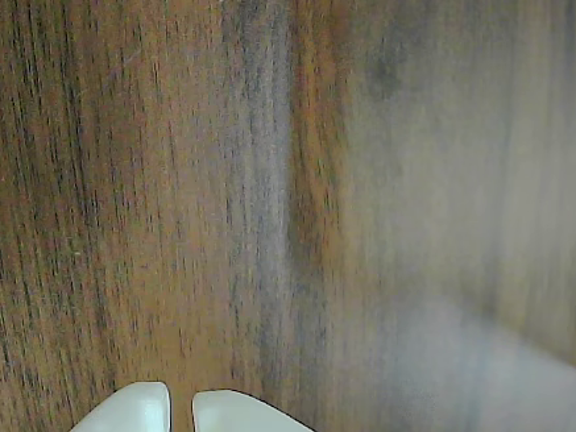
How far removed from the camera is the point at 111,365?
11.6 centimetres

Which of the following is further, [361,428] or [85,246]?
[361,428]

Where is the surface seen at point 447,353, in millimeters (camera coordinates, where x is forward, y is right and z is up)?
(185, 52, -44)

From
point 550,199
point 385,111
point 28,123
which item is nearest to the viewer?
point 28,123

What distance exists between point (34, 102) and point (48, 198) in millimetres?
17

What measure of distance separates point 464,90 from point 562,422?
18.9cm

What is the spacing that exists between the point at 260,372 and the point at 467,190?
7.6cm

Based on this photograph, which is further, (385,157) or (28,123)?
(385,157)

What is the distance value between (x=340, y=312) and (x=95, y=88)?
3.42 inches

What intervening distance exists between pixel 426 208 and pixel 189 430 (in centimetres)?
8.3

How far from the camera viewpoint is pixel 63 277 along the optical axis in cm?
10.3

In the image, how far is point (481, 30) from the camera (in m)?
0.147

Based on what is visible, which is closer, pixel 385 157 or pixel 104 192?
pixel 104 192

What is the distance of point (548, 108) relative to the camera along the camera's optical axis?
175mm

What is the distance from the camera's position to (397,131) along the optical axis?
0.461 feet

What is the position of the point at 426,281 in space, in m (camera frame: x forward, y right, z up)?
(0.168, 0.039, -0.019)

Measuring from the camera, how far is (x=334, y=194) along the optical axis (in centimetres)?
13.6

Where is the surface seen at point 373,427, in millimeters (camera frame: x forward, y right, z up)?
(179, 27, -66)

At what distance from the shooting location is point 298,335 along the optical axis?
0.146 metres

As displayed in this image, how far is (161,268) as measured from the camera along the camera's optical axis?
11.5 centimetres

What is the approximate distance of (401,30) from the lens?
130mm

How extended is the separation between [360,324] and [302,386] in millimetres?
23

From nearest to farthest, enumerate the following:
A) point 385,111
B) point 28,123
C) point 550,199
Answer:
point 28,123, point 385,111, point 550,199
